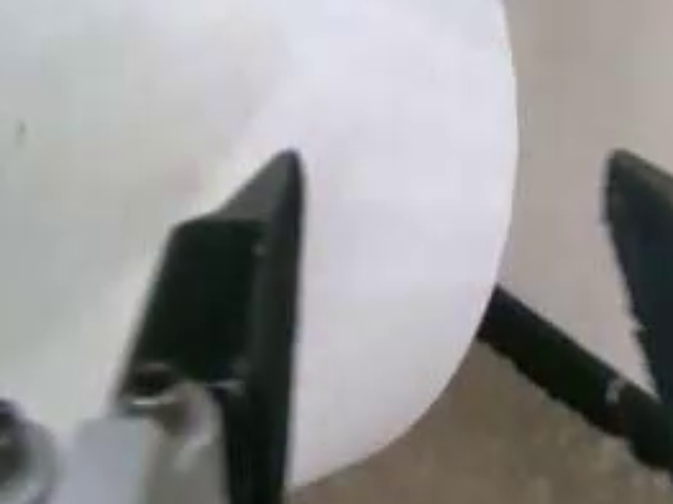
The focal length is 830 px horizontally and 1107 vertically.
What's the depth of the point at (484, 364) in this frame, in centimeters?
68 cm

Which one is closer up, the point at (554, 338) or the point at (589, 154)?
the point at (589, 154)

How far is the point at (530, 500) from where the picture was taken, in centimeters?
62 cm

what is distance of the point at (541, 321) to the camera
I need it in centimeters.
63 cm

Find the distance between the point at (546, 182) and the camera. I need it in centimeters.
56 cm

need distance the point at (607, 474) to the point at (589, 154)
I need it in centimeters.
21 cm

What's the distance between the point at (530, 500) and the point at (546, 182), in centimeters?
19 cm

